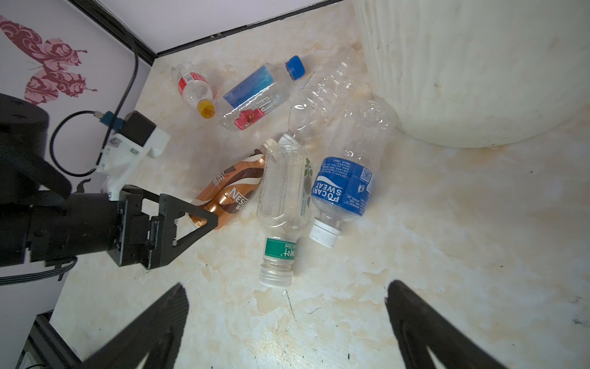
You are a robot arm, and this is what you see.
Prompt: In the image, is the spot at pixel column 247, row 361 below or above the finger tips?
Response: In the image, the spot at pixel column 247, row 361 is below the finger tips.

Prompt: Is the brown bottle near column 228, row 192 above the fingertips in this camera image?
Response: Yes.

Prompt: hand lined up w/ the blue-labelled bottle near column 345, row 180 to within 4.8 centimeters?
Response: no

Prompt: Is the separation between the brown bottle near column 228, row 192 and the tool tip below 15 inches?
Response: yes

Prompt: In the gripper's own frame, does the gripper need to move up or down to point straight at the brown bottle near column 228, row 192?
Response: It's down.

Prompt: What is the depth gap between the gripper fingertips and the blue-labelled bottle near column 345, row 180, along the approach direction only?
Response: I'd say 5.3 inches.

